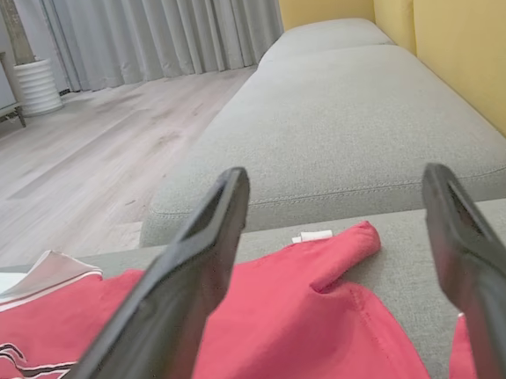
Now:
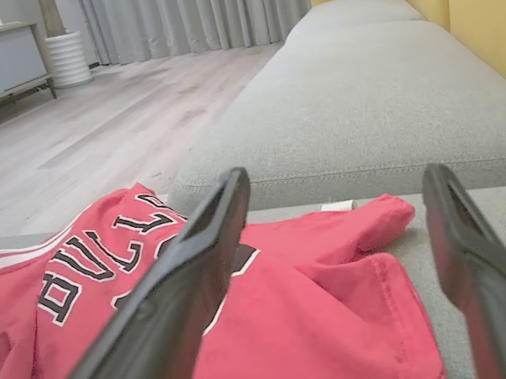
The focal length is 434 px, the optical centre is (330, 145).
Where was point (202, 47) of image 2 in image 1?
[176, 72]
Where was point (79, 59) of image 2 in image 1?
[49, 86]
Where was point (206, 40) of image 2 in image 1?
[179, 64]
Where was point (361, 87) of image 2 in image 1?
[329, 112]
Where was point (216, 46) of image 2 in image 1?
[190, 70]
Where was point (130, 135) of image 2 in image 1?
[103, 163]
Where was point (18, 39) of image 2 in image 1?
out of view
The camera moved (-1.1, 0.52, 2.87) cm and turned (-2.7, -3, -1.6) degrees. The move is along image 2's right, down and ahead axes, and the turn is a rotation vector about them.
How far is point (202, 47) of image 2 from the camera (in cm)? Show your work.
In image 1: (176, 72)
Lens distortion: small
Corrected for the turn = (176, 72) rotated by (2.7, 3, 1.6) degrees = (202, 48)
Disparity in y = 48 − 47 = 1 px, too small to triangulate
Depth by eye ≈ 367.3 cm
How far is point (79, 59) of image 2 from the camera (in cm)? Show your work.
In image 1: (49, 86)
Lens distortion: small
Corrected for the turn = (49, 86) rotated by (2.7, 3, 1.6) degrees = (80, 60)
Disparity in x = 80 − 79 = 1 px, too small to triangulate
Depth by eye ≈ 304.9 cm
